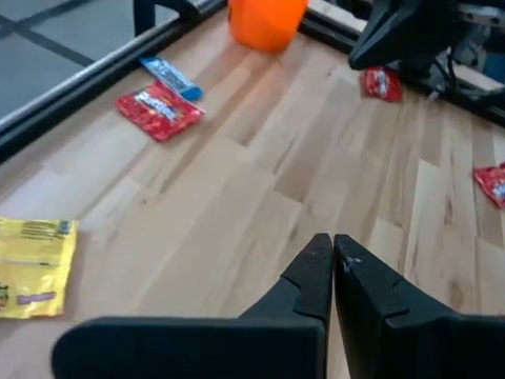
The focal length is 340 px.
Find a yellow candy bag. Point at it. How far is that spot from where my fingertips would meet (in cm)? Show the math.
Where the fingertips would meet: pixel (334, 252), depth: about 11.0 cm
Yellow candy bag: pixel (21, 251), depth: about 26.6 cm
Ahead = object depth - fingertip depth = 26.6 - 11.0 = 15.6 cm
Right of the fingertips: about -23.3 cm
Down from the fingertips: about 2.7 cm
Straight-line distance = sqrt(ahead^2 + right^2 + down^2) = sqrt(15.6^2 + (-23.3)^2 + 2.7^2) = 28.2 cm
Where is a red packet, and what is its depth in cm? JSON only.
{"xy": [152, 106], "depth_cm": 40.5}
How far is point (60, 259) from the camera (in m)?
0.28
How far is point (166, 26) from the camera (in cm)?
50.5
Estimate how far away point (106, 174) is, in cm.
34.3
